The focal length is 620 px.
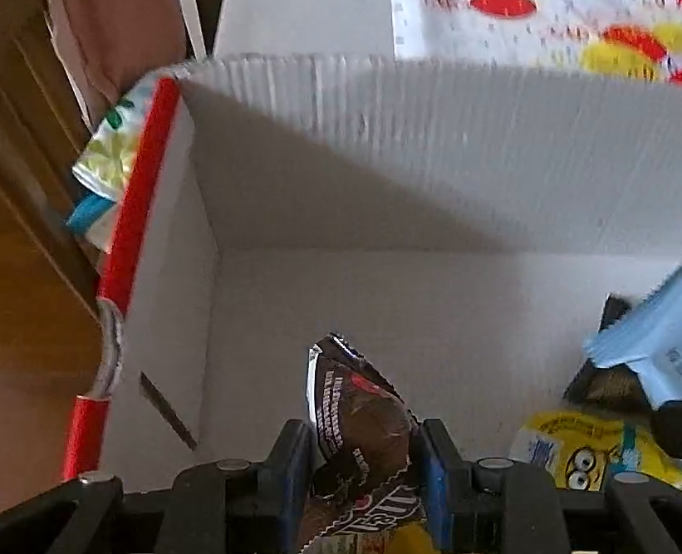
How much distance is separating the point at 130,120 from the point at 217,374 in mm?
412

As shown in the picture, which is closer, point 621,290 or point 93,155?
point 621,290

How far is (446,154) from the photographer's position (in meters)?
0.230

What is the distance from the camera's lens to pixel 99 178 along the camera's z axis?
0.559 meters

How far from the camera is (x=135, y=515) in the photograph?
0.086 metres

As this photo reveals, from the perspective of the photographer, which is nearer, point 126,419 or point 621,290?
point 126,419

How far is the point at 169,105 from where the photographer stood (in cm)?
19.6

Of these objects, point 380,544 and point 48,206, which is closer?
point 380,544

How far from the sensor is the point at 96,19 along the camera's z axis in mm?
538

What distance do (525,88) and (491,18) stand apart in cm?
20.6

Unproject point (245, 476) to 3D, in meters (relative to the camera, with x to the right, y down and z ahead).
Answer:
(-0.016, 0.033, 0.100)

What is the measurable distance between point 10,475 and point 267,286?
906 mm

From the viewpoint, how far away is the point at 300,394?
24.7cm

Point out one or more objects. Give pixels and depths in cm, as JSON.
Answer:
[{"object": "yellow cartoon pack", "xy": [599, 456], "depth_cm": 21.9}, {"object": "wood chair", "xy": [12, 65], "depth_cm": 45.3}, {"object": "brown candy bag", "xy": [358, 452], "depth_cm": 13.7}, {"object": "open white box", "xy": [477, 148], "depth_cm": 22.7}, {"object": "dotty cloth", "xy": [619, 8], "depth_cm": 38.9}]

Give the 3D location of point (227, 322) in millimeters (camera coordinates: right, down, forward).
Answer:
(-49, 19, 263)

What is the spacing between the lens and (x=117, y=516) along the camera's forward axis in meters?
0.084

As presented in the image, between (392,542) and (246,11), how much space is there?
0.337 metres

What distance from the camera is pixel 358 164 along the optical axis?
23.7cm
